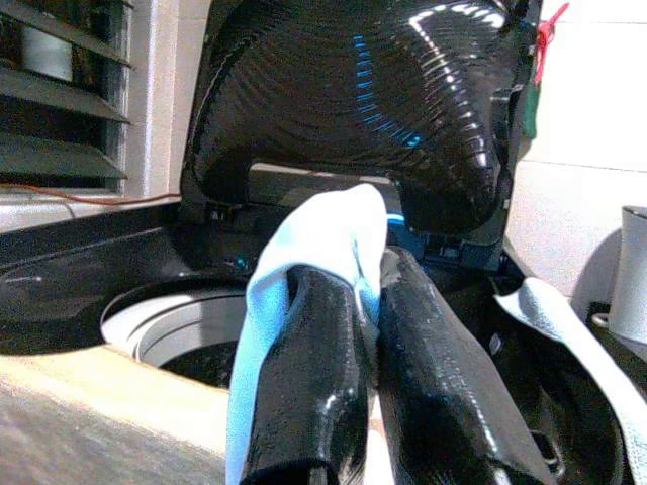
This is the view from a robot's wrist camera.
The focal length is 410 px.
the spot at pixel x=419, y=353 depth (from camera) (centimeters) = 6.2
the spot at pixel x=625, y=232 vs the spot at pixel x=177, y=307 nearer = spot at pixel x=177, y=307
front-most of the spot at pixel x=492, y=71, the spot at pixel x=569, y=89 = spot at pixel x=492, y=71
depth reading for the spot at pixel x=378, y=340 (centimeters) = 7.7
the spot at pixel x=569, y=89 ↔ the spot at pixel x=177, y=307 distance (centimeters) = 90.9
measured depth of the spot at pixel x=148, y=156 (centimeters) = 115.4
